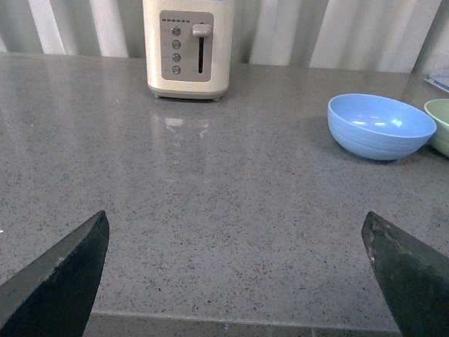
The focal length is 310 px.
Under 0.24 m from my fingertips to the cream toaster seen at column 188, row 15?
no

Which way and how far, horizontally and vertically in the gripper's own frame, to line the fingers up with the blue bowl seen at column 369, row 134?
0.188 m to the right; 0.086 m down

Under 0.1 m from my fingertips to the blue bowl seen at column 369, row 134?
no

